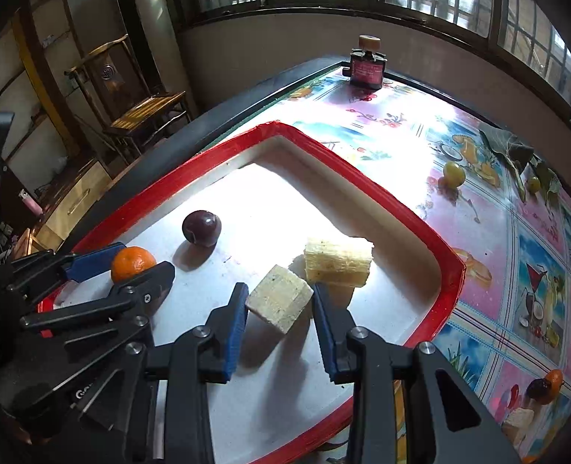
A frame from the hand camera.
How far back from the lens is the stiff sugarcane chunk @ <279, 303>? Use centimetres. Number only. 9.6
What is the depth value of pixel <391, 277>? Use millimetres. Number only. 135
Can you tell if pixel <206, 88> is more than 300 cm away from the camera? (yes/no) No.
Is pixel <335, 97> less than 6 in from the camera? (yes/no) No.
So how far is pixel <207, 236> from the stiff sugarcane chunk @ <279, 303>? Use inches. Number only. 2.9
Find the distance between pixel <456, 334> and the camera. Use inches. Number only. 4.3
